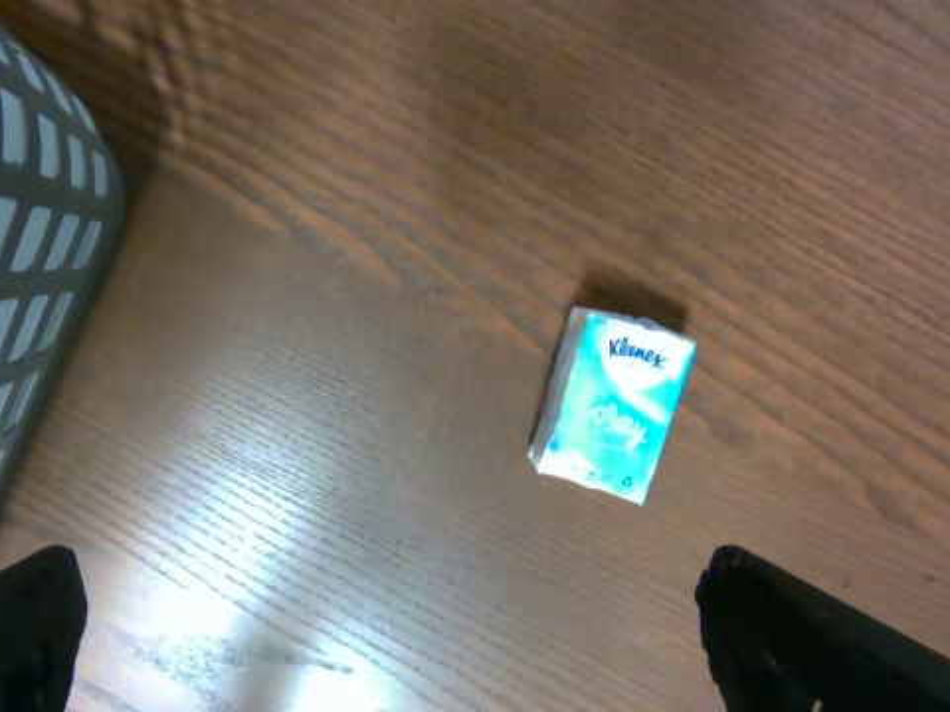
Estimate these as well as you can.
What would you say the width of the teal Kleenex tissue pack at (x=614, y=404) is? About 5 cm.
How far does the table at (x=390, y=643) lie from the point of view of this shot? Depth: 32 cm.
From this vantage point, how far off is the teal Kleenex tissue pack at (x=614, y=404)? 27 cm, roughly.
